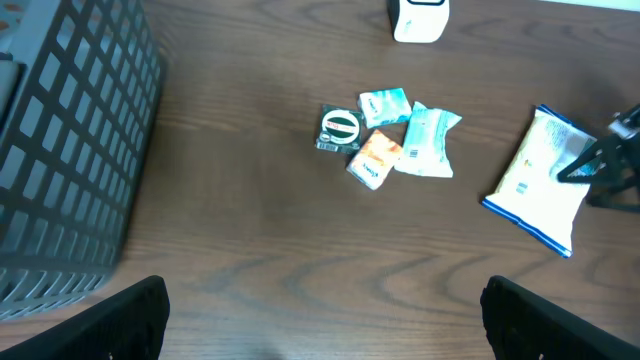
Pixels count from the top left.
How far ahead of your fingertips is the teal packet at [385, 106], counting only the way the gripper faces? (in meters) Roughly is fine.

0.42 metres

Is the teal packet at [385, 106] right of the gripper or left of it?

right

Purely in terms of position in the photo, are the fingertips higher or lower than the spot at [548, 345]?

higher

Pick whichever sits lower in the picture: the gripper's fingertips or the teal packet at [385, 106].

the gripper's fingertips

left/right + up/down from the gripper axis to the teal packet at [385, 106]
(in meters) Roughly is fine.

right: 0.10 metres, down: 0.04 metres

